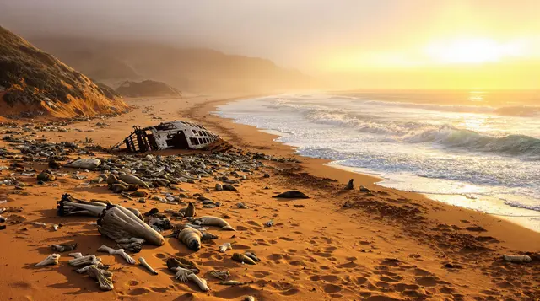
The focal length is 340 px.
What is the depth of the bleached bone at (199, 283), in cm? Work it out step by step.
Endpoints: (189, 274), (209, 290)
Physical size ≈ 42.4 cm
Apparent size = √((209 - 189)² + (290 - 274)²) = 26 px
Distance = focal length × physical size / apparent size = 340 × 42.4 / 26 = 554.5 cm
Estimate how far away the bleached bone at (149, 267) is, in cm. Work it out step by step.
Endpoints: (138, 257), (155, 274)
Physical size ≈ 39.6 cm
Apparent size = √((155 - 138)² + (274 - 257)²) = 24 px
Distance = focal length × physical size / apparent size = 340 × 39.6 / 24 = 561.0 cm
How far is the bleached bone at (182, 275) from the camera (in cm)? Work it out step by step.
Endpoints: (173, 268), (193, 273)
Physical size ≈ 35.0 cm
Apparent size = √((193 - 173)² + (273 - 268)²) = 21 px
Distance = focal length × physical size / apparent size = 340 × 35.0 / 21 = 566.7 cm
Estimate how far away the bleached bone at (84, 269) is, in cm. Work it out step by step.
Endpoints: (75, 270), (93, 265)
Physical size ≈ 29.4 cm
Apparent size = √((93 - 75)² + (270 - 265)²) = 19 px
Distance = focal length × physical size / apparent size = 340 × 29.4 / 19 = 526.1 cm
